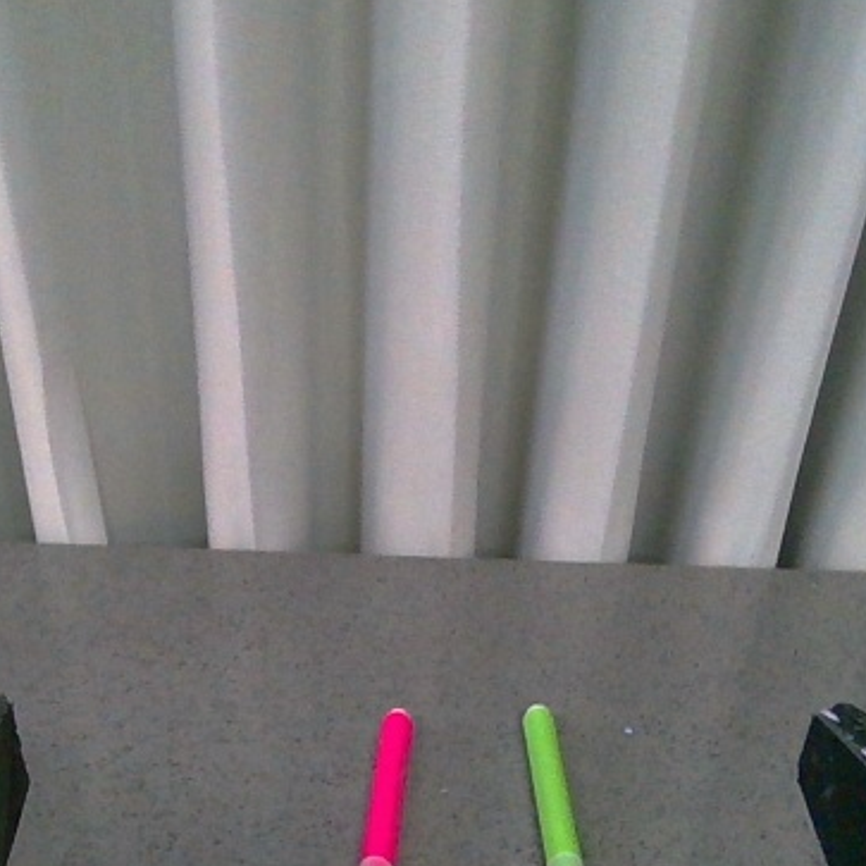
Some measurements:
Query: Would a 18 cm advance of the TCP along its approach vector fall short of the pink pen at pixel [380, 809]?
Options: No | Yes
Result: Yes
